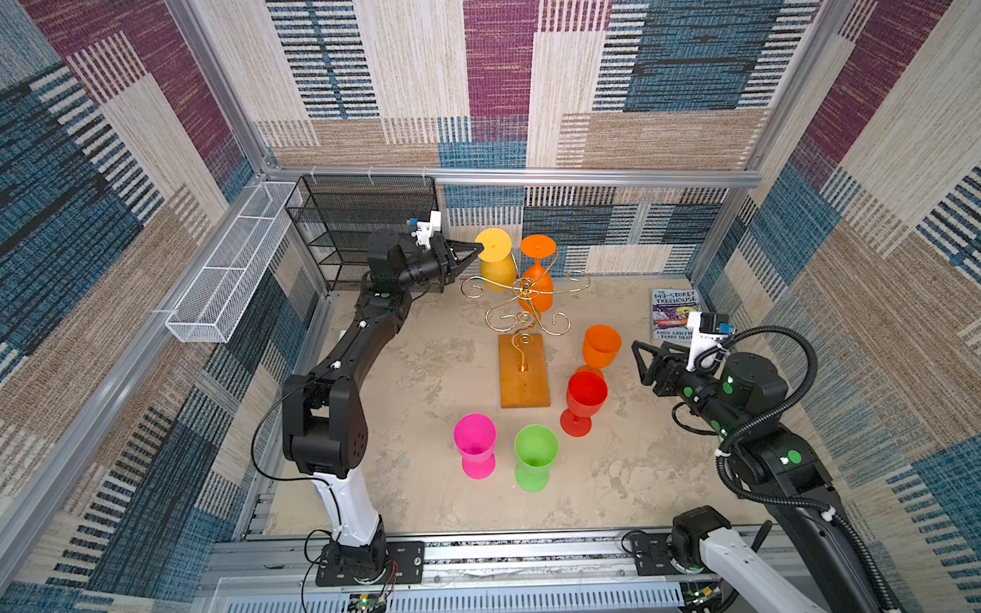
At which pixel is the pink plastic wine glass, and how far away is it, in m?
(475, 434), 0.811 m
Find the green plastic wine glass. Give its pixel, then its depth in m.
(537, 447), 0.811 m
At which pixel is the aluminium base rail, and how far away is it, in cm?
(578, 574), 74.2 cm
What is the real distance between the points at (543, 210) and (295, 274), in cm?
73.4
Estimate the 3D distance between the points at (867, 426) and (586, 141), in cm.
80.3
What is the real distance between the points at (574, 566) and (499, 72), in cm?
100.1
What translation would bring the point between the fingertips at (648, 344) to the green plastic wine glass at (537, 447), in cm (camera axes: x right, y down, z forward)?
-18.4, 22.5, 12.1
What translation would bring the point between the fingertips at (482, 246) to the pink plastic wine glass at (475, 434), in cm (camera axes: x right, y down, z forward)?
-1.5, 38.7, 2.9
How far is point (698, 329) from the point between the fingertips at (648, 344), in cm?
11.5
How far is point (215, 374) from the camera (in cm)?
79.1
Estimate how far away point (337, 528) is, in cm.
60.6
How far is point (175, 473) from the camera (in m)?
0.690
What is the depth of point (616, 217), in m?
1.117
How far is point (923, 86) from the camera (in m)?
0.590
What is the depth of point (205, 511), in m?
0.754
